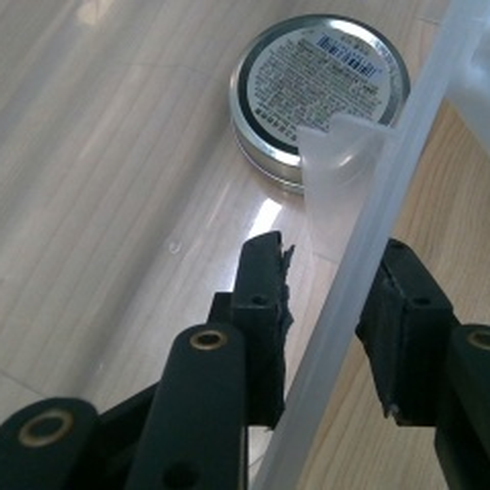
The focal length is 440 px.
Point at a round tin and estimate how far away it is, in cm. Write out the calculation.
Position in the image: (321, 66)
Endpoints: (239, 143), (382, 37)
Size in pixels = √((382 - 239)² + (143 - 37)²) = 178 px
Real size ≈ 6.8 cm
Depth = focal length · real size / size in pixels = 440 · 6.8 / 178 = 16.8 cm
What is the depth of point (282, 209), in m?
0.18
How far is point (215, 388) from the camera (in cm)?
6.1
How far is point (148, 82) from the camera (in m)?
0.20
